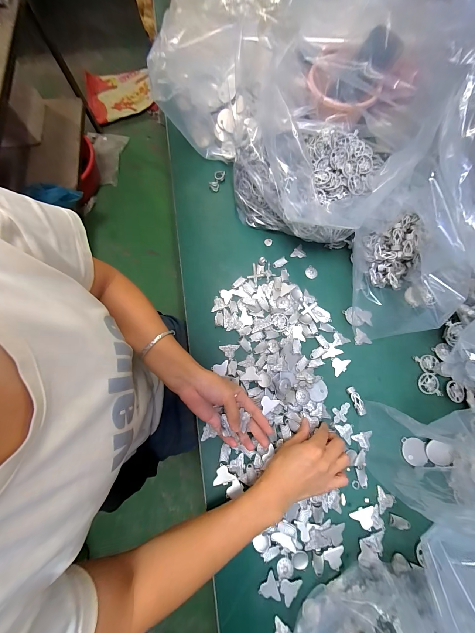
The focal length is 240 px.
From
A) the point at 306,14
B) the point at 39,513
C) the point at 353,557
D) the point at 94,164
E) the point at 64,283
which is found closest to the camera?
the point at 39,513

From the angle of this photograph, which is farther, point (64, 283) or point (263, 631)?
point (263, 631)

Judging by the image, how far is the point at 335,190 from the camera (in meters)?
0.422

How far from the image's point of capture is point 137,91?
4.768 ft

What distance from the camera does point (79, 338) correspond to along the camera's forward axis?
0.745 feet

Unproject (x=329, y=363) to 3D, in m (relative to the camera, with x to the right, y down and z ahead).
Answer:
(0.160, 0.082, 0.424)

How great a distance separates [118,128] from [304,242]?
1.601 meters

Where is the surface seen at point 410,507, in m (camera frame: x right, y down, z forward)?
(0.259, 0.286, 0.364)

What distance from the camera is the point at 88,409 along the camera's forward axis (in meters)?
0.223

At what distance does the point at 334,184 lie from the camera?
42.3 centimetres

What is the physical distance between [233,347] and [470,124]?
54.6cm

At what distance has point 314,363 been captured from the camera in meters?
0.421

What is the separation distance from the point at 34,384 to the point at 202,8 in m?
0.898

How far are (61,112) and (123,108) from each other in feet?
1.320

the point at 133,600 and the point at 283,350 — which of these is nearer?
the point at 133,600

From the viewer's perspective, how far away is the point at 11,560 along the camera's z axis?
0.165m

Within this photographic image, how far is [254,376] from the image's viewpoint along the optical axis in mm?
408

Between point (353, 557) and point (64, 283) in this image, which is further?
point (353, 557)

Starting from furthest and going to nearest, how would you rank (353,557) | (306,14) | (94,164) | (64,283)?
(94,164)
(306,14)
(353,557)
(64,283)

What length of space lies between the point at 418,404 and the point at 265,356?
10.40 inches

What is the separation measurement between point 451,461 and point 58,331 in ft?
1.804

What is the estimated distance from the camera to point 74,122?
49.45 inches

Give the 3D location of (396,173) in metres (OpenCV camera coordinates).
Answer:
(0.245, -0.221, 0.377)
